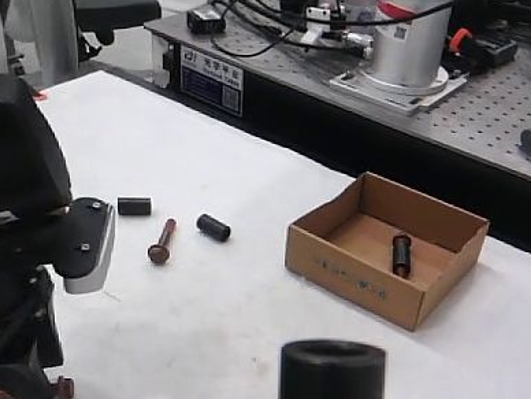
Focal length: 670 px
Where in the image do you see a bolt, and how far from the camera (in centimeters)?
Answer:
x=160, y=242, 66.3cm
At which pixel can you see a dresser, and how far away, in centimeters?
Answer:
Dresser not visible.
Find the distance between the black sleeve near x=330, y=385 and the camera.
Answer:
Approximately 10.7cm.
